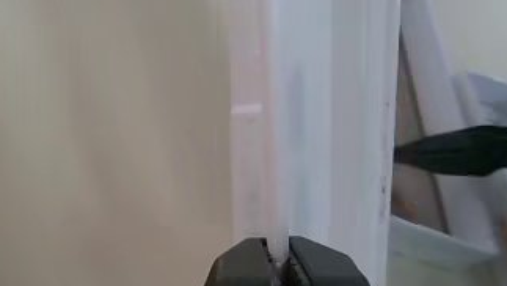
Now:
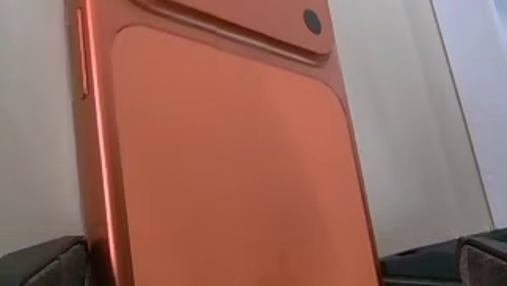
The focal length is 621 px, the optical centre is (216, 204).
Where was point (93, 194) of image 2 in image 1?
out of view
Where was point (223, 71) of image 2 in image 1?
out of view
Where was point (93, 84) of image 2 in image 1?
out of view
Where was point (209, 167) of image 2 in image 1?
out of view
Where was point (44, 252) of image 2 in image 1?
on the gripper
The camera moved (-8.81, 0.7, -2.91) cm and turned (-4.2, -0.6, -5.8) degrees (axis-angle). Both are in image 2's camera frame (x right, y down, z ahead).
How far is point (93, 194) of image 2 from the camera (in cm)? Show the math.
In image 1: out of view, so can't triangulate
Depth by eye ≈ 10.5 cm
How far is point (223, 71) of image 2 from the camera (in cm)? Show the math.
In image 1: out of view, so can't triangulate
Depth by eye ≈ 13.1 cm
